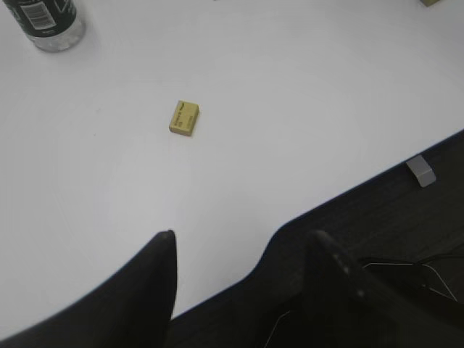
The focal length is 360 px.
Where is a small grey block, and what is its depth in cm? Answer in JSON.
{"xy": [420, 170], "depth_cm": 103.6}
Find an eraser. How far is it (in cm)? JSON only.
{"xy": [183, 117], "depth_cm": 35.2}
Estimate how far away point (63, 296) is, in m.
0.295
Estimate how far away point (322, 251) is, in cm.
10.0
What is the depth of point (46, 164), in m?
0.340
